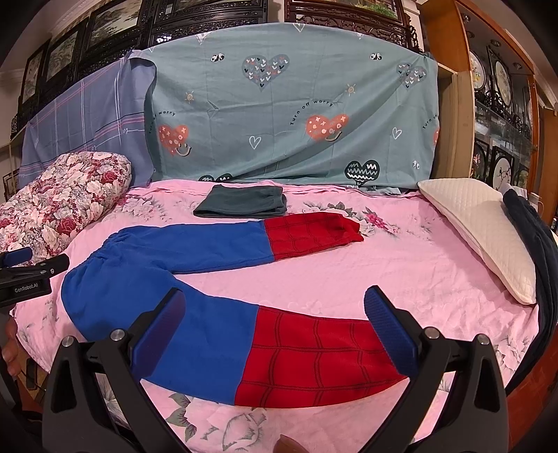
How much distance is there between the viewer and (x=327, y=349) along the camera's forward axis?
0.219m

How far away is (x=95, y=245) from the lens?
0.439 metres

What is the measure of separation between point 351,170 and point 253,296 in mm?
652

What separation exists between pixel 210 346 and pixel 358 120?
0.816 meters

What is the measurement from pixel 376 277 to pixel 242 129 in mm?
660

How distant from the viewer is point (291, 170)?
2.555 feet

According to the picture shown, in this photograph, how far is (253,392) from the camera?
0.555 ft

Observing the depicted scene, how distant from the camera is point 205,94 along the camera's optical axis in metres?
0.662

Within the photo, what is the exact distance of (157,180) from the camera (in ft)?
2.643

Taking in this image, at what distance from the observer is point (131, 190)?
0.751m

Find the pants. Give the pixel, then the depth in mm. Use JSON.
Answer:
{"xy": [181, 251], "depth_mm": 424}

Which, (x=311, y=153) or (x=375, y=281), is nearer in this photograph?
(x=375, y=281)

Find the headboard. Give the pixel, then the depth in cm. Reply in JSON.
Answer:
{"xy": [296, 115], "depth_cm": 70.1}

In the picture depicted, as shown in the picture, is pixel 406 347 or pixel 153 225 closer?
pixel 406 347

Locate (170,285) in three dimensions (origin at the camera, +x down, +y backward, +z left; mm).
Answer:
(98, -316, 175)

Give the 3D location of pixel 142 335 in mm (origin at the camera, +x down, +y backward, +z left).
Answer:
(42, -63, 51)

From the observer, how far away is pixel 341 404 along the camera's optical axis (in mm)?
157

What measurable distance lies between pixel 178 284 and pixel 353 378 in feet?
0.955

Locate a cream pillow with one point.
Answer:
(481,229)

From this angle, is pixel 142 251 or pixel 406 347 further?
pixel 142 251
